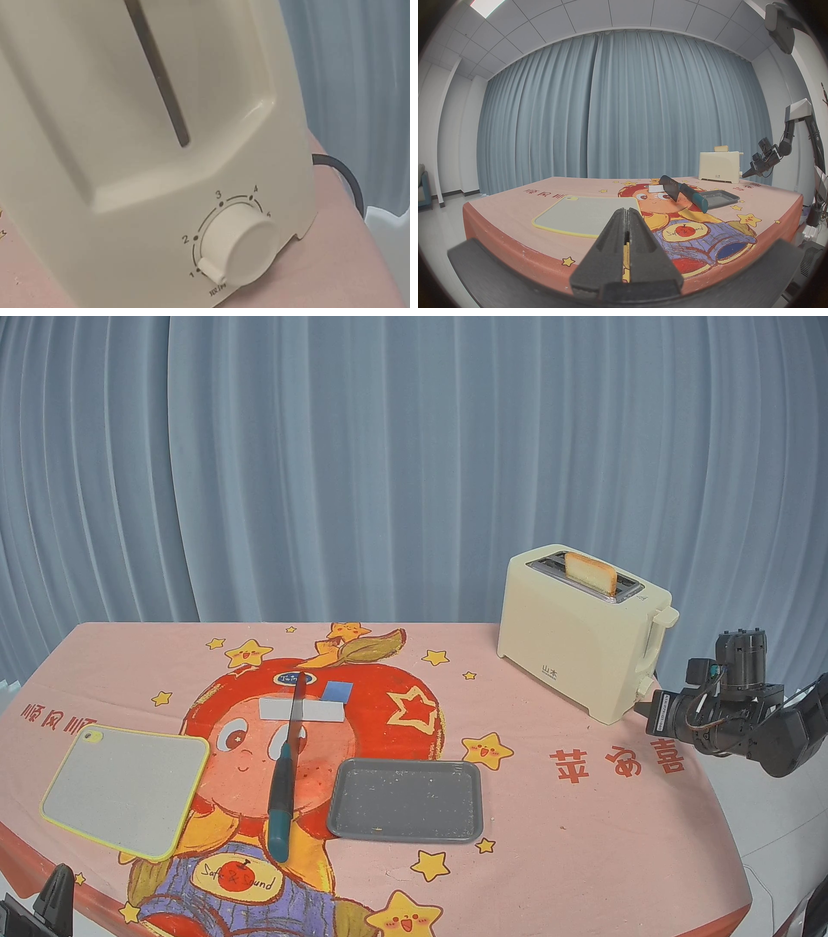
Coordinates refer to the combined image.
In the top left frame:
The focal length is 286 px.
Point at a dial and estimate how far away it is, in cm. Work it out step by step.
Position in the image: (230, 250)
Edge pixels: (213, 281), (261, 212)
Size in pixels = √((261 - 213)² + (281 - 212)²) = 84 px
Actual size ≈ 2.9 cm
Depth = focal length × actual size / size in pixels = 286 × 2.9 / 84 = 9.9 cm
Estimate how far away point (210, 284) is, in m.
0.109
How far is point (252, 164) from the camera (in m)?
0.105
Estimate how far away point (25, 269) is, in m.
0.201
